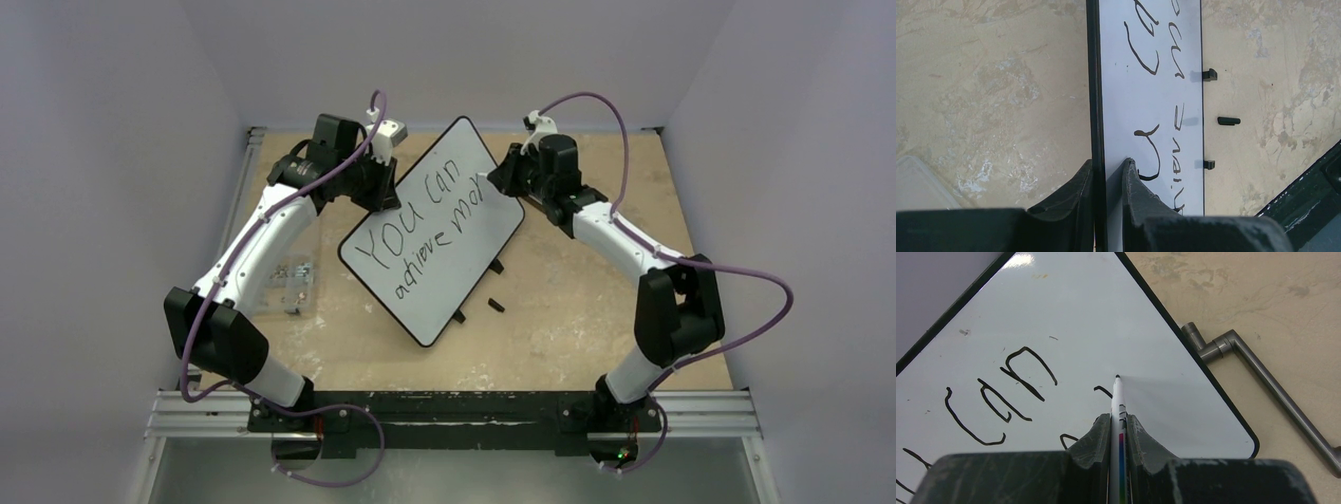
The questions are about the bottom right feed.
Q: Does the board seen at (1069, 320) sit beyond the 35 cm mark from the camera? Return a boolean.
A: False
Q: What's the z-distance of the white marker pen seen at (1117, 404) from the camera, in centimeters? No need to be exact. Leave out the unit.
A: 15
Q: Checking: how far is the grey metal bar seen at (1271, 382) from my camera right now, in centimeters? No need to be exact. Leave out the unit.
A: 26
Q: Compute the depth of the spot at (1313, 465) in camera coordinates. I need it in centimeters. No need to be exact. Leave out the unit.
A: 24
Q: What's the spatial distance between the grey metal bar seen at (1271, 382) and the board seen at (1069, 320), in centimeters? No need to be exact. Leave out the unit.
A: 23
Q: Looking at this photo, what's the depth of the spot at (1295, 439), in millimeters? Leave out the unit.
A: 255
